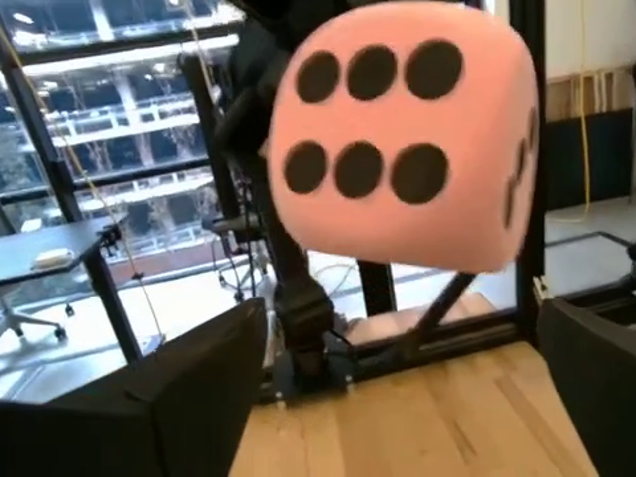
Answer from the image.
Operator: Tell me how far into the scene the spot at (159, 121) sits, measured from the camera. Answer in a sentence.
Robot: In camera coordinates, the spot at (159, 121) has a depth of 316 centimeters.
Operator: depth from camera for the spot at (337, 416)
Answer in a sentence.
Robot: Along the camera's viewing axis, the spot at (337, 416) is 63 centimeters out.
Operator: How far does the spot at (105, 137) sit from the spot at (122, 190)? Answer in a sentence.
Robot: Taking depth into account, the spot at (122, 190) and the spot at (105, 137) are 39 centimeters apart.
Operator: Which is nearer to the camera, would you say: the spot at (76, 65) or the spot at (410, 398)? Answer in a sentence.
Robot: Checking the spot at (76, 65) against the spot at (410, 398), the one with less depth is the spot at (410, 398).
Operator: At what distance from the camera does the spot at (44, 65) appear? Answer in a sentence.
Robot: The spot at (44, 65) appears at a camera distance of 296 centimeters.
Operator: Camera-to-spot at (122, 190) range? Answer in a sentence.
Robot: The camera sees the spot at (122, 190) at a depth of 331 centimeters.
